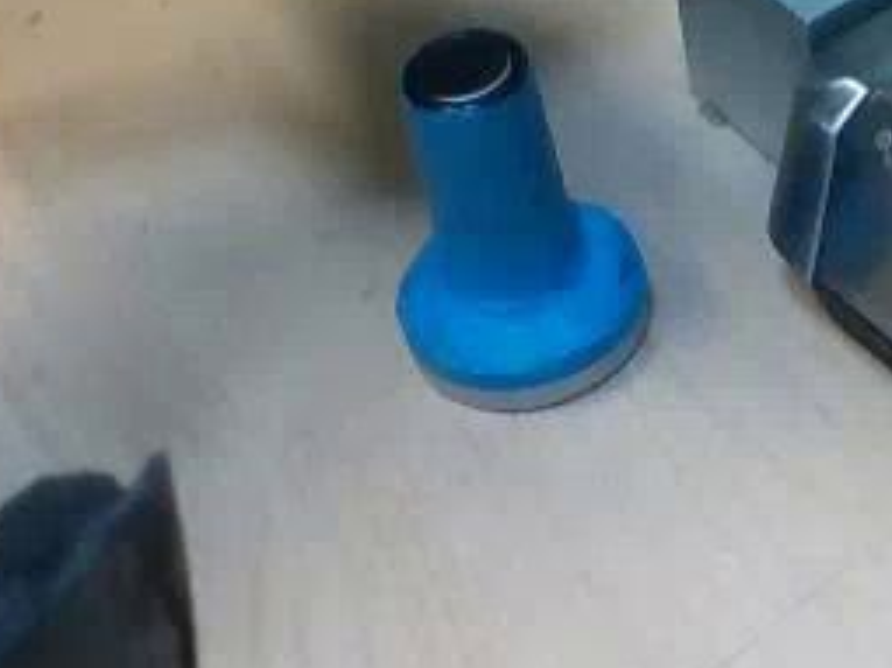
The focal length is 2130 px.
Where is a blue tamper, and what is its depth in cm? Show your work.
Location: (526, 295)
Opposite edges: (524, 47), (524, 407)
Size in pixels = 407 − 47 = 360 px
Actual size ≈ 7.3 cm
Distance from the camera = focal length × actual size ÷ size in pixels = 2130 × 7.3 ÷ 360 = 43.2 cm
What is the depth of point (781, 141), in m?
0.462
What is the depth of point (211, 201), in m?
0.479
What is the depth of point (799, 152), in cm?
41.3
